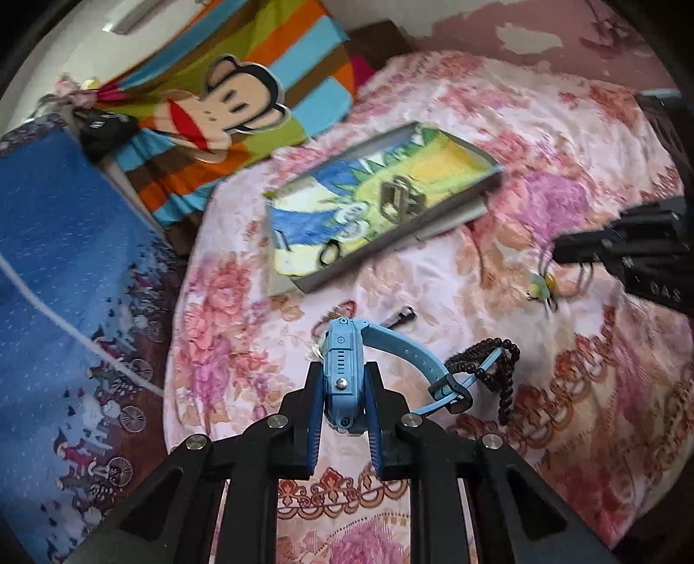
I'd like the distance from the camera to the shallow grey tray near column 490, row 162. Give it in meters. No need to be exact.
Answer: ~0.32 meters
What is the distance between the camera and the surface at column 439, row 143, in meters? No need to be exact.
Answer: ~0.40 meters
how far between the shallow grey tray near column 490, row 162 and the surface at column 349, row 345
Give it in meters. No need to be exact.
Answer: ~0.38 meters
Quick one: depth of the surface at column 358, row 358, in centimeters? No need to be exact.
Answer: ~11 centimeters
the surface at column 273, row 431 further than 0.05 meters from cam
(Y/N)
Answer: Y
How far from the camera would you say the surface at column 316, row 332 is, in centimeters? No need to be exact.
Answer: ~32 centimeters
